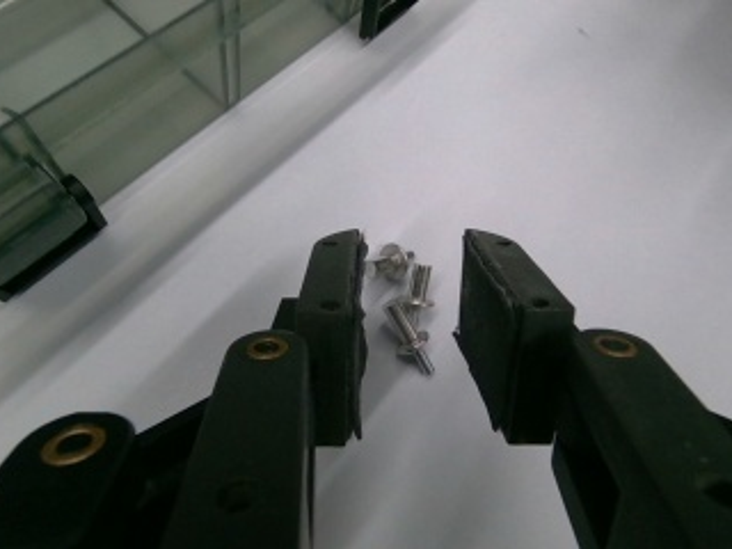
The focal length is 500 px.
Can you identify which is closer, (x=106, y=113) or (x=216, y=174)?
(x=106, y=113)

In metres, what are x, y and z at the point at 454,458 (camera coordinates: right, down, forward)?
(0.022, 0.046, 0.122)

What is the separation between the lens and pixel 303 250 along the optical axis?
131 mm

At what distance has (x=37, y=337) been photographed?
4.42 inches

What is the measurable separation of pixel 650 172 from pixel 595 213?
0.097ft

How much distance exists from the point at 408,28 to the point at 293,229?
0.081 meters

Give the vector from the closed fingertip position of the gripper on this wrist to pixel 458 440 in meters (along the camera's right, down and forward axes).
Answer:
(0.010, 0.040, 0.012)

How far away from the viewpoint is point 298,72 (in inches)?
5.77

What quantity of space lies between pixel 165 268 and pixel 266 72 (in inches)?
2.40

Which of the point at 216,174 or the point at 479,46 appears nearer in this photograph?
the point at 216,174

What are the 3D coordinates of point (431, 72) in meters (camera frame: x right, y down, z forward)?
(0.021, -0.064, 0.157)

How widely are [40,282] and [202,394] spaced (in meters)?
0.046

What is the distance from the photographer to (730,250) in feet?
0.525

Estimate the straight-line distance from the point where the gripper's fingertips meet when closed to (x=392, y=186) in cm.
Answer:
4.1

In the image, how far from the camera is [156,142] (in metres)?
0.122

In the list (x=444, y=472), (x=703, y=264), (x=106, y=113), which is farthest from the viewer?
(x=703, y=264)

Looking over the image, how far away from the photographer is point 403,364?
12.7 centimetres

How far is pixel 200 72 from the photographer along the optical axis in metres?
0.115

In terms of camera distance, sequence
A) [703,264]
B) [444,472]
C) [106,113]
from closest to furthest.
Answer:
[106,113] → [444,472] → [703,264]

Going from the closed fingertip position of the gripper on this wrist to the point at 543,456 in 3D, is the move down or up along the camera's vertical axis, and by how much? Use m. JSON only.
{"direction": "down", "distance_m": 0.045}

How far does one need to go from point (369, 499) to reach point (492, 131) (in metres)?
0.112

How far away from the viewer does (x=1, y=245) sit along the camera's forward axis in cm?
9.0

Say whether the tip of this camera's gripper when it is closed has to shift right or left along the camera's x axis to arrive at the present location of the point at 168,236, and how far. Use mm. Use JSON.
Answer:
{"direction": "left", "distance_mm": 62}

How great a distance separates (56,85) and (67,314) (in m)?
0.061

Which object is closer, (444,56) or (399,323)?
(399,323)

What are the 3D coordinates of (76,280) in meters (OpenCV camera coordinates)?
(-0.068, 0.001, 0.117)

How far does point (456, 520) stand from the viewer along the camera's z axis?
0.118 metres
